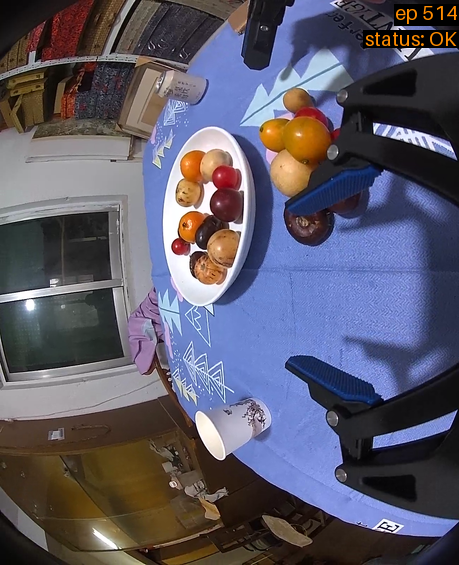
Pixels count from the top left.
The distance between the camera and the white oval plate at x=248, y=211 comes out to 193 mm.
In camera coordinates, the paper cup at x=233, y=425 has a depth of 220 mm.
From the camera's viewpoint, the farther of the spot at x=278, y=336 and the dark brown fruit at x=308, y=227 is the spot at x=278, y=336.
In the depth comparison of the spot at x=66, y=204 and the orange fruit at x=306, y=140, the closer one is the orange fruit at x=306, y=140.
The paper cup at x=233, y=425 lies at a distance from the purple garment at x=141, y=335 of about 927 mm.
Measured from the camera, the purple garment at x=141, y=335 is 1017 mm away.
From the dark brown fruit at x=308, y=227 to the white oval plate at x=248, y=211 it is 59 mm.
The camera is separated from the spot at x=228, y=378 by 328 mm.
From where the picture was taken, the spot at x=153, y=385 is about 1276 mm away.
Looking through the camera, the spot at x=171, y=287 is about 471 mm away.
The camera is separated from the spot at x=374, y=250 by 135 mm.
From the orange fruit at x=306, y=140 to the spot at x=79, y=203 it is 1558 mm.
